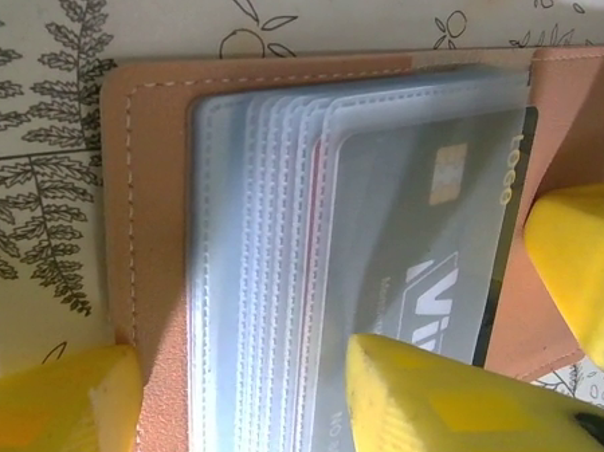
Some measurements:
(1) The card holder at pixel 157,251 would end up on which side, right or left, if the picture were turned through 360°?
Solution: left
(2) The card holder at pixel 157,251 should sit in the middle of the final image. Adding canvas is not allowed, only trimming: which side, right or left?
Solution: right
